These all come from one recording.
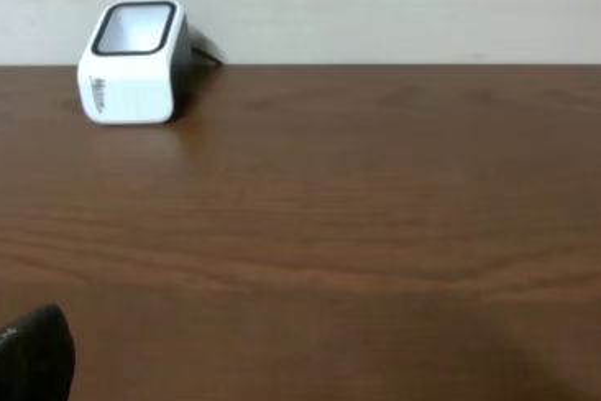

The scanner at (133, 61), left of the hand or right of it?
left
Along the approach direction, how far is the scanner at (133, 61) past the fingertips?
39.5 centimetres
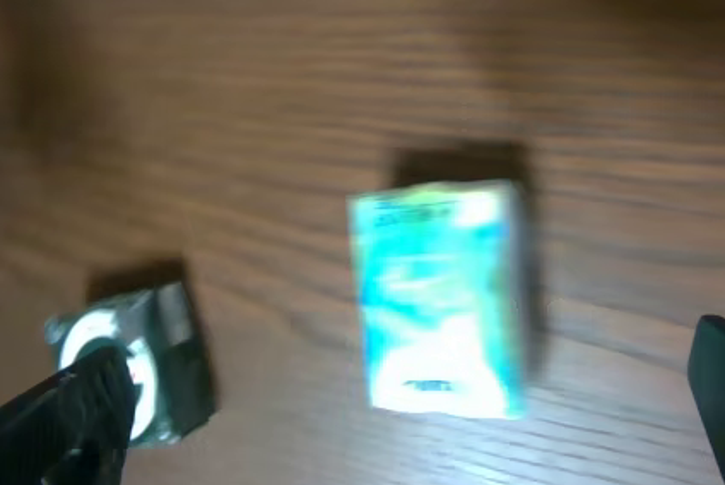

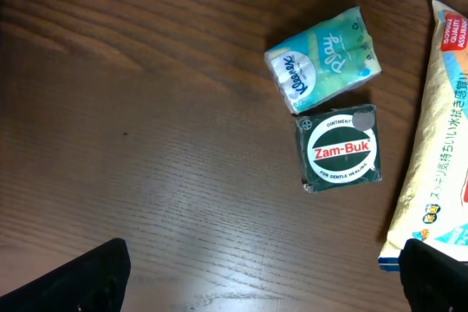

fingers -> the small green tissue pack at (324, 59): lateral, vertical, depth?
right: 4.5 centimetres, then up: 4.6 centimetres, then forward: 14.2 centimetres
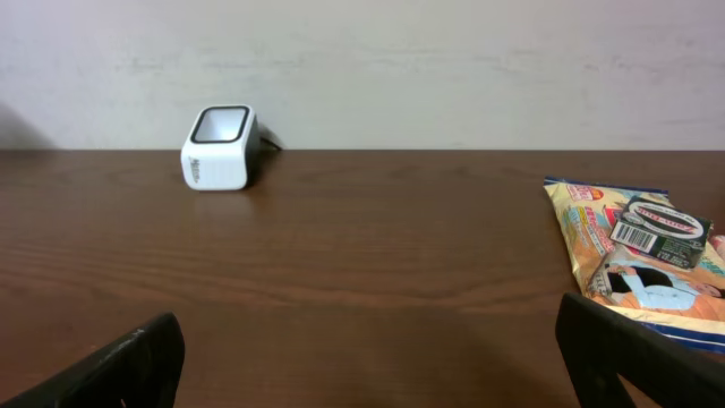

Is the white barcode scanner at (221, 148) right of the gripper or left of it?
left
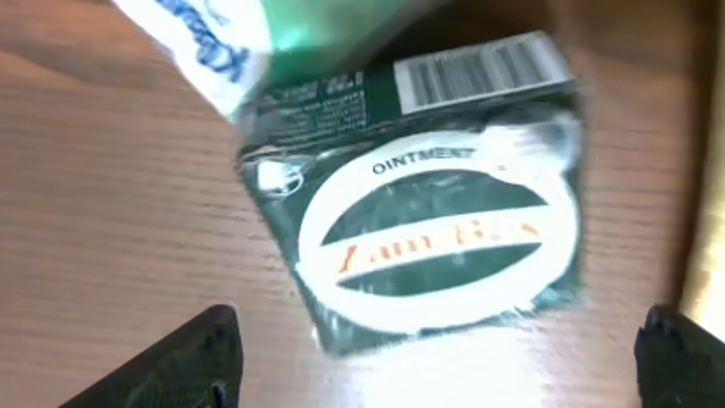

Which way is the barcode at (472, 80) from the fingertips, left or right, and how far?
right: 0.9 centimetres
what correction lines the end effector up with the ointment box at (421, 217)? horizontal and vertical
left: 0.2 centimetres, then up: 0.2 centimetres
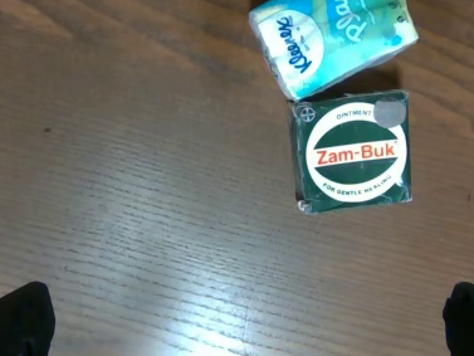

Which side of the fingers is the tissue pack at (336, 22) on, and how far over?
right: 4.6 centimetres
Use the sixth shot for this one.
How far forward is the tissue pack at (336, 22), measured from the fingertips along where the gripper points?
14.2 centimetres
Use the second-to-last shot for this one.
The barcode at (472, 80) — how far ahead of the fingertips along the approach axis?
4.3 centimetres
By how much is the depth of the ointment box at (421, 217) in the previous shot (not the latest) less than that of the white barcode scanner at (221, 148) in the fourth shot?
36.1 centimetres
